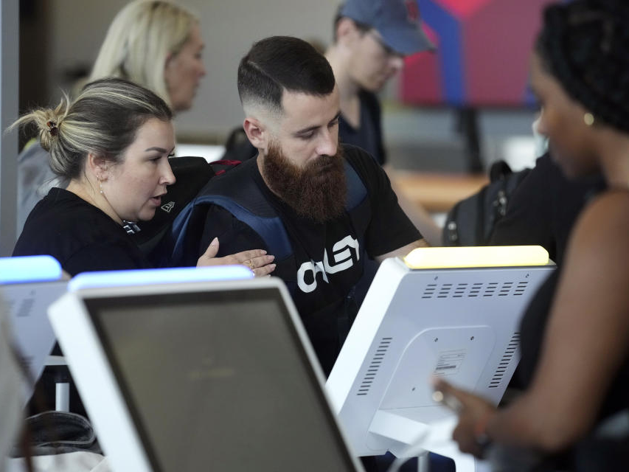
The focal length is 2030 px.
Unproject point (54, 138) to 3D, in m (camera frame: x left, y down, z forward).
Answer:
(0.66, -0.25, 5.15)

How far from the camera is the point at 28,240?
15.3 ft

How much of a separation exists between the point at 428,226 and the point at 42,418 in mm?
4216

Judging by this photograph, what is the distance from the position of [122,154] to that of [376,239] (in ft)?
2.33

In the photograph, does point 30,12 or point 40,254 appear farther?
point 30,12

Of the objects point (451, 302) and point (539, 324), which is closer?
point (539, 324)

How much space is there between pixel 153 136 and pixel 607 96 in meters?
2.62

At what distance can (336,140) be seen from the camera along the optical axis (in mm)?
5000

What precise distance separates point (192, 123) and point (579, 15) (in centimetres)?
1846

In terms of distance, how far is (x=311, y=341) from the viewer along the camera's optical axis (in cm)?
477

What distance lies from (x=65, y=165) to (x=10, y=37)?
0.75m

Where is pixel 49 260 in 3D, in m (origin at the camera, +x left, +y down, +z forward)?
(0.38, 0.04, 2.94)

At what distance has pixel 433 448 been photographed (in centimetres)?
357

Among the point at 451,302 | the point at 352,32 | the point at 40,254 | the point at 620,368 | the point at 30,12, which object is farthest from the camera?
the point at 30,12

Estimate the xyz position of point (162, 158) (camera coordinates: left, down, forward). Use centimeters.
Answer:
(38, -19, 512)

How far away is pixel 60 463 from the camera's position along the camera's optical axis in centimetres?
351

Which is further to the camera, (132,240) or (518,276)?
(132,240)

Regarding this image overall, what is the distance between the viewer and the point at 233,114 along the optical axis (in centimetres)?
2076

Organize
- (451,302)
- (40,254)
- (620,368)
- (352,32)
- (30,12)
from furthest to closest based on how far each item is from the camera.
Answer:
(30,12) → (352,32) → (40,254) → (451,302) → (620,368)

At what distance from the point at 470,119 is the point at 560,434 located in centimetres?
1812

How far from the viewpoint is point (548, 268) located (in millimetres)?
3624

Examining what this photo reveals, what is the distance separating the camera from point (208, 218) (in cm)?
480

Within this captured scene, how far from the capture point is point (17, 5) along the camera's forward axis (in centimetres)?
573
